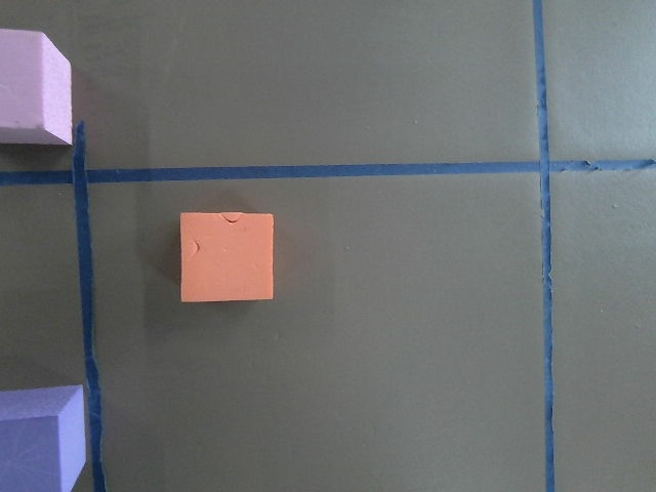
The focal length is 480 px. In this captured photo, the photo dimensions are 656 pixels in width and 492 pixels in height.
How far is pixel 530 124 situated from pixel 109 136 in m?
0.358

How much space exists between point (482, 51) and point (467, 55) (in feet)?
0.049

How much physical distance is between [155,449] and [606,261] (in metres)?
0.437

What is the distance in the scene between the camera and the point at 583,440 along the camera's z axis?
46.2 cm

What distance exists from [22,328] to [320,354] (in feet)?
0.729

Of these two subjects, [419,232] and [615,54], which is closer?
[419,232]

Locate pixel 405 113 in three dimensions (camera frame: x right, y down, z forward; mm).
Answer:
(66, -116, 408)

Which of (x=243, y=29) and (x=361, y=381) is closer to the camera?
(x=243, y=29)

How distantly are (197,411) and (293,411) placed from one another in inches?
3.01

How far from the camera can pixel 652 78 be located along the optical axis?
46.9 centimetres

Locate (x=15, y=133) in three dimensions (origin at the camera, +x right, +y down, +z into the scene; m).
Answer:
(-0.198, -0.073, 0.301)

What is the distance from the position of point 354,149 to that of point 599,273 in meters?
0.270

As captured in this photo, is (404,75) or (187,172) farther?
(404,75)

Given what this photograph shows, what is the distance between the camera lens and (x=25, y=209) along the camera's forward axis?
34.0 cm

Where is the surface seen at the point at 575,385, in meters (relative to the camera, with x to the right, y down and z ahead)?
(0.237, 0.132, 0.457)

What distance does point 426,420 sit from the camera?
42.0 centimetres

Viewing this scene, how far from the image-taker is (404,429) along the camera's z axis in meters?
0.415

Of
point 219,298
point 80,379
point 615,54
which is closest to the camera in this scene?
point 219,298

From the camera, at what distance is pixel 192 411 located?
37.2 cm

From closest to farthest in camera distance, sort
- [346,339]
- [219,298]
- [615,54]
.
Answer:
[219,298] < [346,339] < [615,54]

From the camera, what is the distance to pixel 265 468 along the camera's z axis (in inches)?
15.22

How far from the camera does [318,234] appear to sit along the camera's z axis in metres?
0.393

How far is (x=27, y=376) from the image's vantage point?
34.3 centimetres
